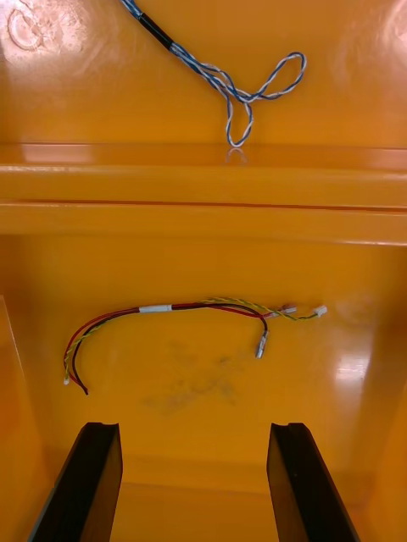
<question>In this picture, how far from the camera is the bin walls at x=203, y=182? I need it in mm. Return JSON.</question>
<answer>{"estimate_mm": 136}</answer>
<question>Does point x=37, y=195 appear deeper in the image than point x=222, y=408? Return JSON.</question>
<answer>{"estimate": false}</answer>
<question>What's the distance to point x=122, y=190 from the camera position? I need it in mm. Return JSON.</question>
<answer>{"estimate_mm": 140}</answer>
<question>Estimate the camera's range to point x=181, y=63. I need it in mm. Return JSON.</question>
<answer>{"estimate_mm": 172}</answer>
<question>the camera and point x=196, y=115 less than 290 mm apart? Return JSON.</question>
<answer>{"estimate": true}</answer>
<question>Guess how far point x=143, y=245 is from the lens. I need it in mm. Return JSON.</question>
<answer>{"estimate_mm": 215}</answer>
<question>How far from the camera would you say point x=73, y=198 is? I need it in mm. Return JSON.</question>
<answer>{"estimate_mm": 143}</answer>
